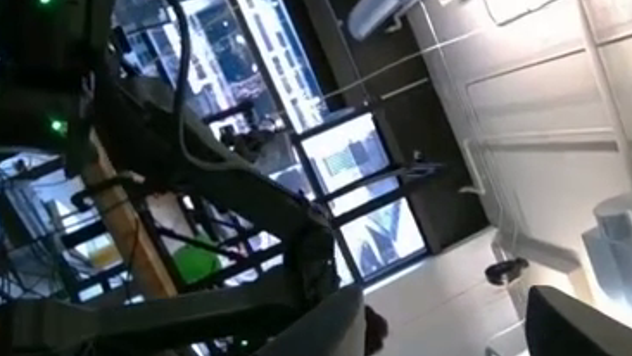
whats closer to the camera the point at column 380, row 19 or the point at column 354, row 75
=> The point at column 380, row 19
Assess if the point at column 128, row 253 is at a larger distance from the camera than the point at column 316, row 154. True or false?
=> False
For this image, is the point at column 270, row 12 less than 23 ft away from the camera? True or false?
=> True
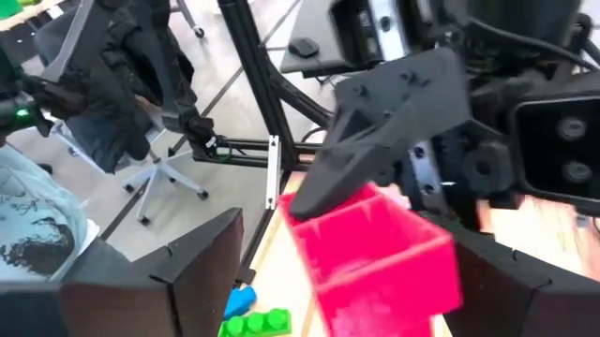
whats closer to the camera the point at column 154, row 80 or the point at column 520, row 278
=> The point at column 520, row 278
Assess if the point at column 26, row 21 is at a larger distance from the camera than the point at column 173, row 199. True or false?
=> True
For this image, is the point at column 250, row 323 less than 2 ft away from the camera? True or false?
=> True
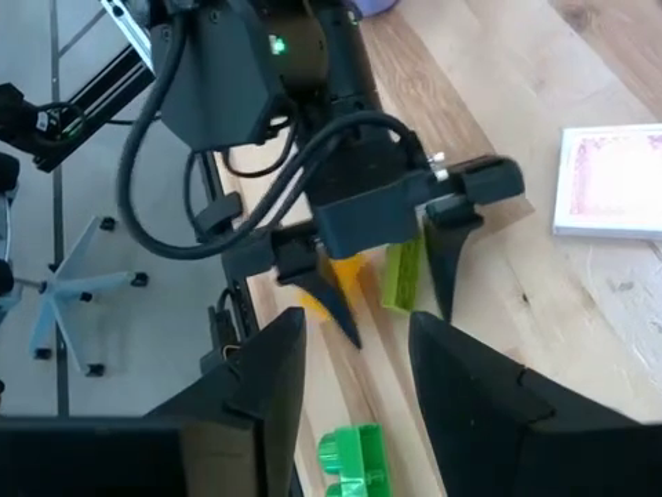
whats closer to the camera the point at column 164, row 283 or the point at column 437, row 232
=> The point at column 437, row 232
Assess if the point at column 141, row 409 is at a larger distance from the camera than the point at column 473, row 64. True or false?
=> True
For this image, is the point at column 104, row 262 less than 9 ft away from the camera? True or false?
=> True
